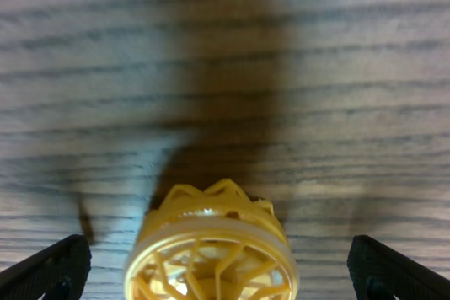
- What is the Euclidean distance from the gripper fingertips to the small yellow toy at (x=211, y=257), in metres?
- 0.024 m.
